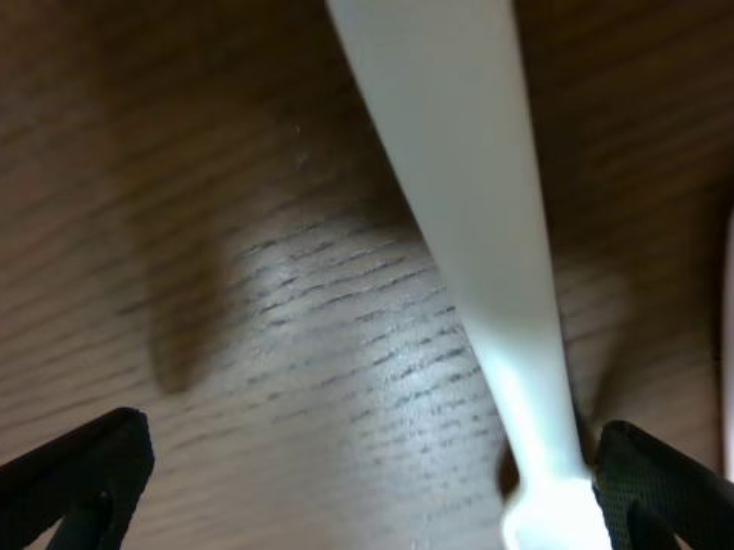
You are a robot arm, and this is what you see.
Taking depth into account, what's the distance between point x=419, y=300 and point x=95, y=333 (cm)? Roughly 6.5 centimetres
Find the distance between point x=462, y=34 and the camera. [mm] Roughly 67 millimetres
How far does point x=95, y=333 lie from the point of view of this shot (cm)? Roughly 9.8 centimetres
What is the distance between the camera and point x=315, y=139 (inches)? Roughly 3.0 inches
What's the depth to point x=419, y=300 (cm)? Roughly 8.9 centimetres
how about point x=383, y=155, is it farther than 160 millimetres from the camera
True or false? False
